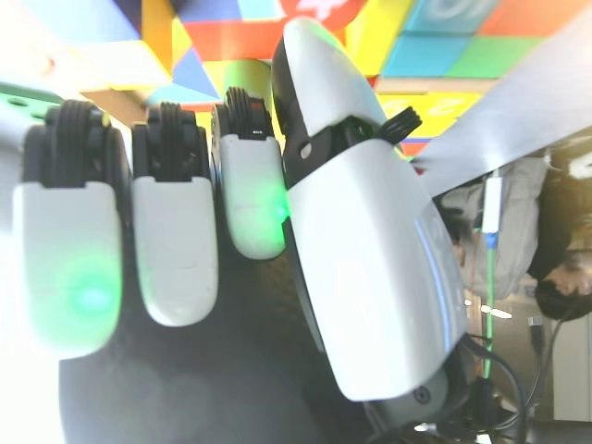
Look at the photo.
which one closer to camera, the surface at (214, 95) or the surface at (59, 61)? the surface at (59, 61)
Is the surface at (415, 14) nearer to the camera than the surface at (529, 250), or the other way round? the surface at (415, 14)
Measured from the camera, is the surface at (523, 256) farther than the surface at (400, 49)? yes
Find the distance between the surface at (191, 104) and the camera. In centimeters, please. 22.8 cm
